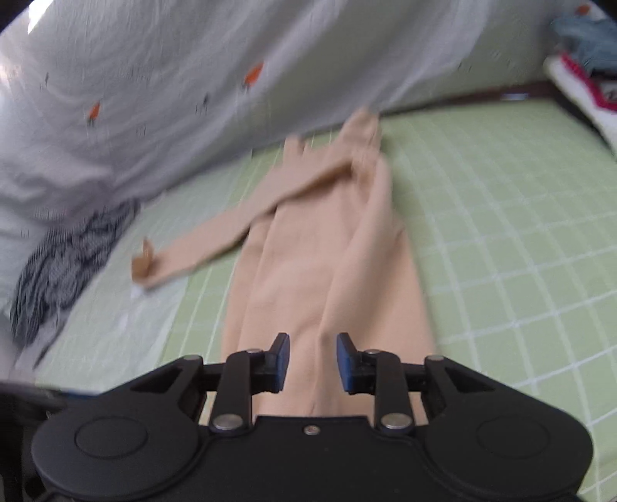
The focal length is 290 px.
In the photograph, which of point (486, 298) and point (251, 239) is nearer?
point (486, 298)

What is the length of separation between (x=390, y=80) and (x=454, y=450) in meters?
0.609

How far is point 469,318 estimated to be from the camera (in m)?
0.193

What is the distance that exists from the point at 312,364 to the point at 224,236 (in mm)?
263

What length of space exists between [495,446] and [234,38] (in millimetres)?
662

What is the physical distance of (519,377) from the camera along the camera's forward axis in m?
0.148

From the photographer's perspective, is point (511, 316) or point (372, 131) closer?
point (511, 316)

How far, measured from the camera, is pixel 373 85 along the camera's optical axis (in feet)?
1.612

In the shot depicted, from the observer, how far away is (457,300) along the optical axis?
0.207 metres

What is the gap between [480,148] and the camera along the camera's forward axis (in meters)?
0.344

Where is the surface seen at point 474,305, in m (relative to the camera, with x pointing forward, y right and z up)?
(0.198, 0.124, -0.030)

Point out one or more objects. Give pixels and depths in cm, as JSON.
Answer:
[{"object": "grey printed cloth", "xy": [173, 77], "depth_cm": 48.6}]

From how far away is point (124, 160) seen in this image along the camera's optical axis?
0.615 metres

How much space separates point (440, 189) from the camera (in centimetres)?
30.8

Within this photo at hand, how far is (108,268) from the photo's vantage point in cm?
49.2

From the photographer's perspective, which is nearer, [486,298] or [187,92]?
[486,298]

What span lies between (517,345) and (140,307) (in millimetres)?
431

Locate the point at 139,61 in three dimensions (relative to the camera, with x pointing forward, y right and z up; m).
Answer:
(0.443, -0.408, 0.476)
